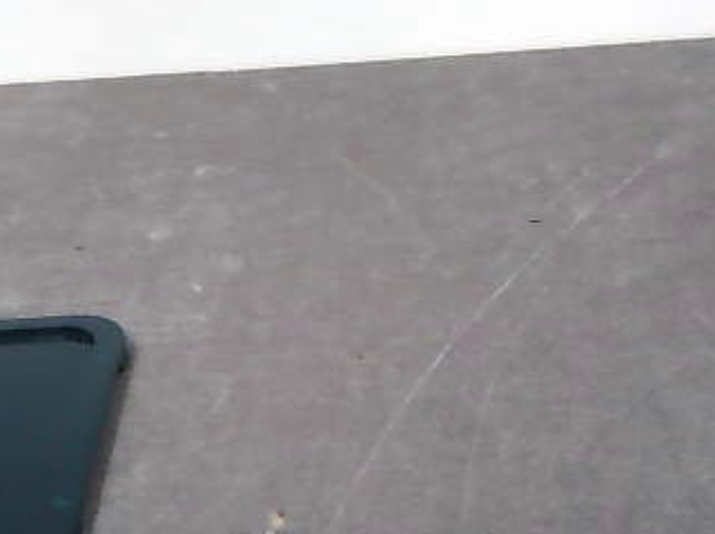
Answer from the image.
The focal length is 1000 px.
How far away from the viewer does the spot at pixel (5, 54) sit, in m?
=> Approx. 0.737 m.
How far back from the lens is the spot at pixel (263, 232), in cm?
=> Approx. 50.7 cm.
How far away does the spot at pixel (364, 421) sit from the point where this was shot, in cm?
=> Approx. 36.2 cm.
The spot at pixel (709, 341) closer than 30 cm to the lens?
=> No.
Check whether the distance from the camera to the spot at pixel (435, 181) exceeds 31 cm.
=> Yes.
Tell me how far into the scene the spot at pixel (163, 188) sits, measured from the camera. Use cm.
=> Approx. 56.2 cm.
